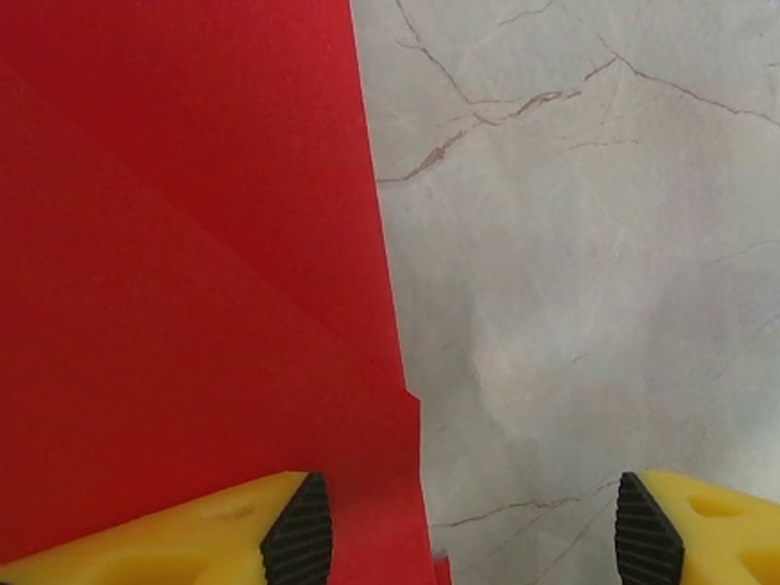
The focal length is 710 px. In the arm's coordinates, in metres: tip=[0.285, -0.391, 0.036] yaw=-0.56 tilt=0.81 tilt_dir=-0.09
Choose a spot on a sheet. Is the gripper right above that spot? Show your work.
Sheet: at (135, 257)
Where the gripper would land: (400, 471)
Error right in the picture ≈ -0.035 m
Error up in the picture ≈ 0.035 m
Picture right, in the arm's axes = (cos(yaw), sin(yaw)) = (cos(-0.56), sin(-0.56)) = (0.847, -0.531)
Picture up, in the arm's axes = (-sin(yaw), cos(yaw)) = (0.531, 0.847)
Move = error right * picture right + error up * picture up = -0.035 * (0.847, -0.531) + 0.035 * (0.531, 0.847) = (-0.011, 0.048) m
Goal = tip + move = (0.285, -0.391) + (-0.011, 0.048) = (0.274, -0.343) m
Length of the move = sqrt((-0.011)^2 + 0.048^2) = 0.049 m
Lined up (within 0.02 m)? 0.049 >= 0.02, so no
